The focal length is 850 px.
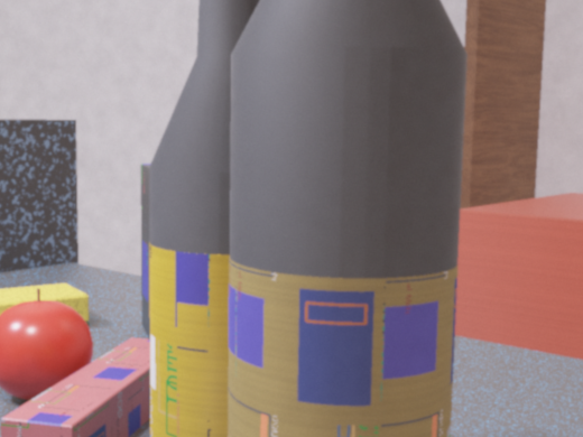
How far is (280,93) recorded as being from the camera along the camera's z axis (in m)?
0.29

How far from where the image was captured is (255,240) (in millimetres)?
303

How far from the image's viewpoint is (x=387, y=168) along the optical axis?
0.941 ft

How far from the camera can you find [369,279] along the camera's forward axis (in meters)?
0.29

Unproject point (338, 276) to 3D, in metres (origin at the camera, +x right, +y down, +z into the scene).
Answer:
(0.016, 0.020, 0.290)

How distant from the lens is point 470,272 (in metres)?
1.75

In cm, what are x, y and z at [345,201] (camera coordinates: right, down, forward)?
(1.8, -0.6, 28.7)

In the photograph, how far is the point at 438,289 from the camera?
0.30 meters

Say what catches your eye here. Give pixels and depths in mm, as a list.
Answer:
- box (79,419): 477 mm

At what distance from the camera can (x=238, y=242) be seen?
12.33 inches

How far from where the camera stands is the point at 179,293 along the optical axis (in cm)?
37.5
